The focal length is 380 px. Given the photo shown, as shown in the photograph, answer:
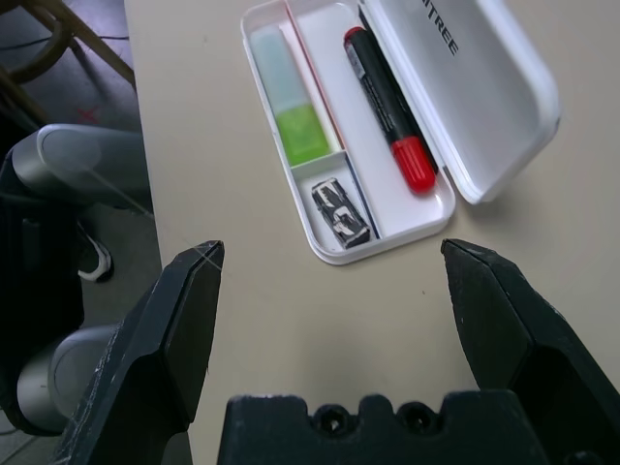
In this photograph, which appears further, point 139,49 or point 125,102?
point 125,102

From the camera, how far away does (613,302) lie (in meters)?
0.20

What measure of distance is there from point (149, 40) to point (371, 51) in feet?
0.59

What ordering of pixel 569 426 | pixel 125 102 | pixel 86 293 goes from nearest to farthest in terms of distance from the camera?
pixel 569 426
pixel 86 293
pixel 125 102

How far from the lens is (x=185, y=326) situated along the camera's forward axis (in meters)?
0.09

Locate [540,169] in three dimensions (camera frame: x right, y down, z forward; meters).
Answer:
(0.144, -0.038, 0.229)

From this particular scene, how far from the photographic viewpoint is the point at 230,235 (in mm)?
239

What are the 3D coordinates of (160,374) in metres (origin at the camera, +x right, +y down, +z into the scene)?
(-0.029, 0.029, 0.077)

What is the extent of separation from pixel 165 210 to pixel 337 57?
0.16 m

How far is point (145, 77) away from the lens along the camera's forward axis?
290 mm

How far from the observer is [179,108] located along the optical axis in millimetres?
276

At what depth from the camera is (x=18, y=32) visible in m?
1.37

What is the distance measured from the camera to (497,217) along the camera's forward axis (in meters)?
0.22

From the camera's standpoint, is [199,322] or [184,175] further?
[184,175]

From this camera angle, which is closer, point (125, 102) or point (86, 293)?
point (86, 293)

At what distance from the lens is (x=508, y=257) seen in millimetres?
214

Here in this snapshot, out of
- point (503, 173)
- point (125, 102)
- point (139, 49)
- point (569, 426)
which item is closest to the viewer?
point (569, 426)

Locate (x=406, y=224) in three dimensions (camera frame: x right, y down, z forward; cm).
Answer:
(6.0, -0.4, 22.1)

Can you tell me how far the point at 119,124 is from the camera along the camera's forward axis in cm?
121.9

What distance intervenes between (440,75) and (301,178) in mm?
99

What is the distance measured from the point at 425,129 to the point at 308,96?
0.08 meters

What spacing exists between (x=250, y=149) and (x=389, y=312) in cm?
13.9

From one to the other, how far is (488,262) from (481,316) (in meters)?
0.01
